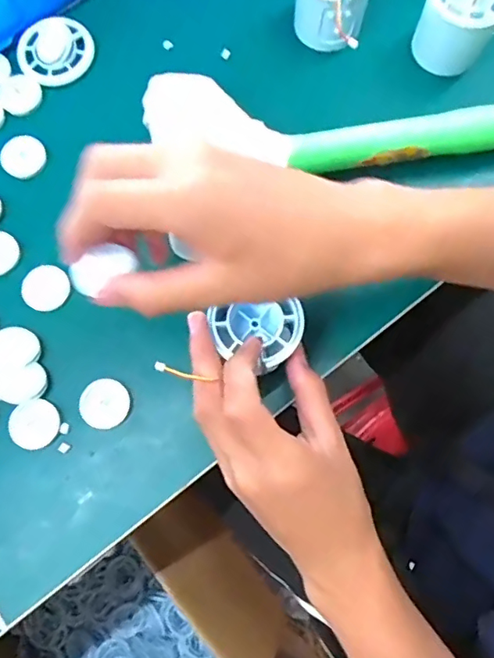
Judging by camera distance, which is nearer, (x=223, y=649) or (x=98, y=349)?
(x=98, y=349)

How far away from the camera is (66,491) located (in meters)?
0.337

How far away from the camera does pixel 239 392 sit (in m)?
0.272

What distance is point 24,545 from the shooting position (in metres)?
0.328

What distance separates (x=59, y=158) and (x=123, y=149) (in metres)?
0.171

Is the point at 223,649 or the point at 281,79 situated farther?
the point at 223,649

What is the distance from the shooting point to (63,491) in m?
0.337

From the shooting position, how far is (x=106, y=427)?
341 mm

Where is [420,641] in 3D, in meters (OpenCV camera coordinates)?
(0.103, 0.186, 0.313)

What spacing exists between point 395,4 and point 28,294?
0.379 meters

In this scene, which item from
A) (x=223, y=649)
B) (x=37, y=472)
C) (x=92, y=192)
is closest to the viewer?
(x=92, y=192)

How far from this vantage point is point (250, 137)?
1.136ft

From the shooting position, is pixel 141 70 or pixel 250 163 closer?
pixel 250 163

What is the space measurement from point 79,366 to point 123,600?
0.665 meters

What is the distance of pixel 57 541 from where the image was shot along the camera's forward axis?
1.075 ft

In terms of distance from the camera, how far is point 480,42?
1.252 ft

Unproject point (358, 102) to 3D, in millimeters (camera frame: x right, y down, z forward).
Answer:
(87, -178, 414)

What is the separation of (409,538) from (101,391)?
12.89 inches

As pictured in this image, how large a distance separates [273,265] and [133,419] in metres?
0.165

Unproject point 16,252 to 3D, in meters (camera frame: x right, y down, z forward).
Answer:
(-0.160, -0.054, 0.368)

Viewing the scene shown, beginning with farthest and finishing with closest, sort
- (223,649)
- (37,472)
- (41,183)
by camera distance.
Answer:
(223,649)
(41,183)
(37,472)

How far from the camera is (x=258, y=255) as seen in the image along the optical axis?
0.235 m

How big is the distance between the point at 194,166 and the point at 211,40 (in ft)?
0.797
